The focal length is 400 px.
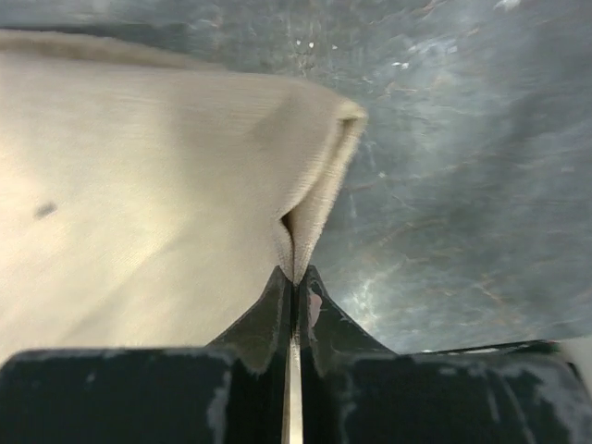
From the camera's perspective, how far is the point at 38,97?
0.198m

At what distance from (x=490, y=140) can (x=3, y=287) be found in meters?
0.344

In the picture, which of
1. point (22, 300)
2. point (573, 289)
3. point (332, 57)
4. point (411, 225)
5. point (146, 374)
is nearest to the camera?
point (146, 374)

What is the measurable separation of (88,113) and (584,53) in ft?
1.032

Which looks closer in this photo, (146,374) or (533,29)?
(146,374)

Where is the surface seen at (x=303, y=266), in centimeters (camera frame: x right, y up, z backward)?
(0.3, -1.5, -13.4)

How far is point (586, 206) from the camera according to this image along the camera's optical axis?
0.359 metres

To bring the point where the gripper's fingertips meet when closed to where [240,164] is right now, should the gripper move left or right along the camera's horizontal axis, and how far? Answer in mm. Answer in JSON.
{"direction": "left", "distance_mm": 32}

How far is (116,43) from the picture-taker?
0.200 meters

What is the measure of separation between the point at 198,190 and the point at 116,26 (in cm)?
9.3

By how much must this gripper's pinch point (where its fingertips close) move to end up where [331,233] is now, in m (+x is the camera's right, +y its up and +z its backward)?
(0.027, 0.010, -0.154)

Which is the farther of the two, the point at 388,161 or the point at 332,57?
the point at 388,161

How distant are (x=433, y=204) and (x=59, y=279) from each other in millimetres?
269

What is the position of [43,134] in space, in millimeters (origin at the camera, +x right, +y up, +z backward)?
(-130, 45, -206)

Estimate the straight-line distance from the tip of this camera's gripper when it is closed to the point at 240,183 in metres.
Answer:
0.100

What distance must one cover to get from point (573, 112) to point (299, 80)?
0.215m

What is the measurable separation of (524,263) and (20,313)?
0.421 meters

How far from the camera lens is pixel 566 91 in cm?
28.1

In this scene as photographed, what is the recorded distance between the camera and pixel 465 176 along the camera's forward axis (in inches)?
11.93

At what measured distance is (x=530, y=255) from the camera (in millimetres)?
379

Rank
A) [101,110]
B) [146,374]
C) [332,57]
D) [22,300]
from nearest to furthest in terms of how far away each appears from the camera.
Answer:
[146,374] → [101,110] → [332,57] → [22,300]

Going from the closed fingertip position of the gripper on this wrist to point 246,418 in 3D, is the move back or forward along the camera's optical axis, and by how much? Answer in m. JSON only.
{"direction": "back", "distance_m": 0.105}

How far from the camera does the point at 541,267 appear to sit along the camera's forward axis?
39.5 cm

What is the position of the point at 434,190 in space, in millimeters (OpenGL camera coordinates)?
(105, 24, -302)

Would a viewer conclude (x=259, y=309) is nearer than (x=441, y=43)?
Yes

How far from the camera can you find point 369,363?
3.3cm

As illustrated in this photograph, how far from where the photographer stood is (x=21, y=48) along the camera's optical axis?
0.630 ft
